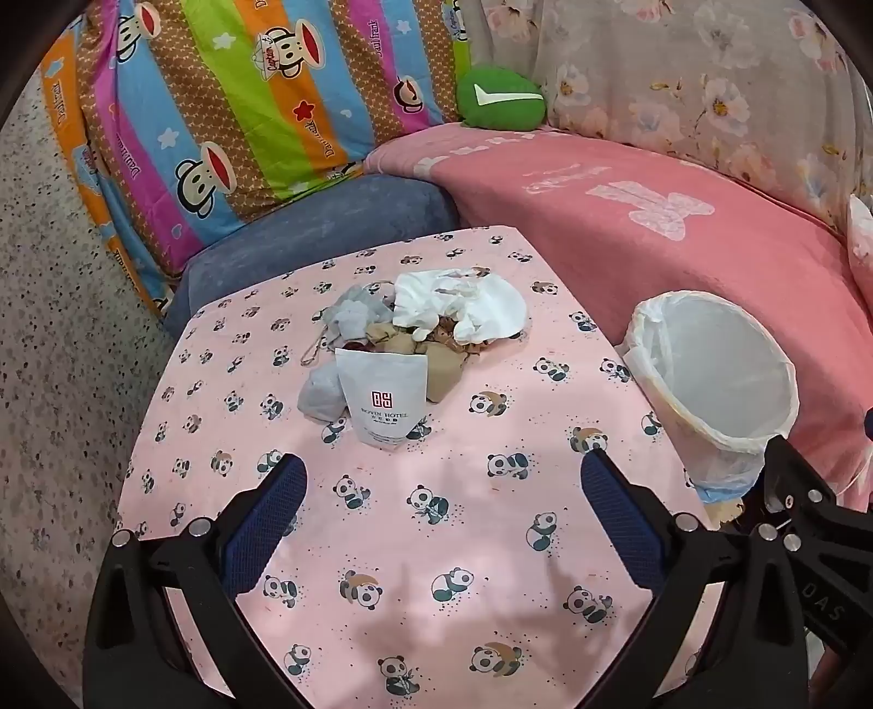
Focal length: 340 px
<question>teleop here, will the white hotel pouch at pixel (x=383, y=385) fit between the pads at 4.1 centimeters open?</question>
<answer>No</answer>
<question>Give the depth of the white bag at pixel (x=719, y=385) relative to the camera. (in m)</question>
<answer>It's 0.391 meters away.</answer>
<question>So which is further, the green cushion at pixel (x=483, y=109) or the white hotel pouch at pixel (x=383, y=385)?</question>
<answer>That would be the green cushion.</answer>
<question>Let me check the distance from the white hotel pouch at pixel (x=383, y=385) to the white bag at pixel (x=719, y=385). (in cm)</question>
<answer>Around 49.7 centimeters.</answer>
